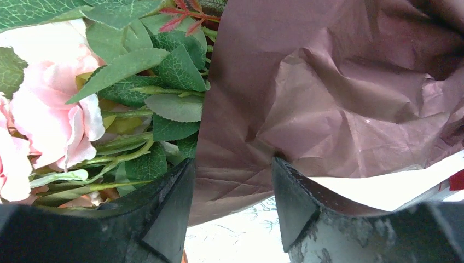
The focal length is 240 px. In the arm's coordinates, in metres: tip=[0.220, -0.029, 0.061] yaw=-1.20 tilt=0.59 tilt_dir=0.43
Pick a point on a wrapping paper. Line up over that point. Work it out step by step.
Wrapping paper: pixel (335, 94)
Where the gripper would land: (233, 162)
Gap right in the picture ≈ 0.056 m
Gap up in the picture ≈ 0.044 m
Picture right, in the arm's axes = (cos(yaw), sin(yaw)) = (cos(-1.20), sin(-1.20)) = (0.362, -0.932)
Picture up, in the arm's axes = (-sin(yaw), cos(yaw)) = (0.932, 0.362)
Move = gap right · picture right + gap up · picture up = 0.056 · (0.362, -0.932) + 0.044 · (0.932, 0.362) = (0.061, -0.036) m
New position = tip + move = (0.220, -0.029) + (0.061, -0.036) = (0.281, -0.065) m
Distance to move = √(0.061² + (-0.036)²) = 0.071 m
Lined up to begin with (within 0.02 m)? 0.071 ≥ 0.02, so no
